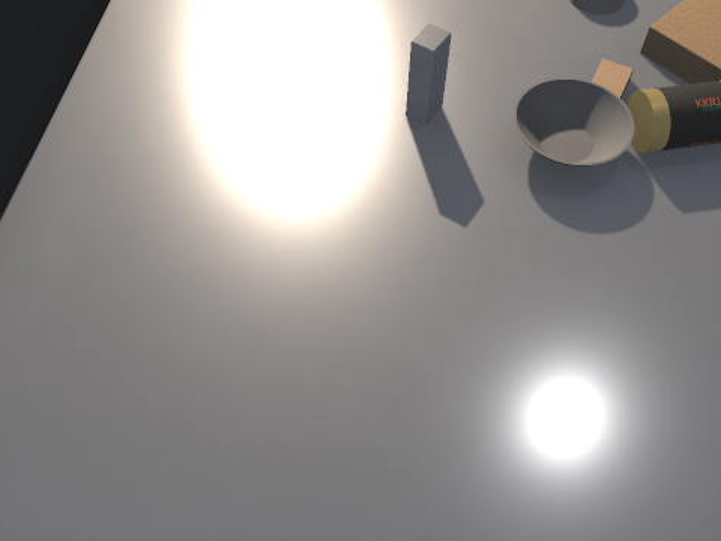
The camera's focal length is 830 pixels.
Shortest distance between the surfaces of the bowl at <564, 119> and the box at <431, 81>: 6.8 cm
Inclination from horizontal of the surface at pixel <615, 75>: 0 deg
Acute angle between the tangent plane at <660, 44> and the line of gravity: 1 deg
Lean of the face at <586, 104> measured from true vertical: 43 deg
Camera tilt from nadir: 34 deg
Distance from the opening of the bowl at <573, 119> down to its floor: 3.0 cm
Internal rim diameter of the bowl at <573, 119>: 10.3 cm
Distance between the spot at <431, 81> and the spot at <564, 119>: 13.7 cm
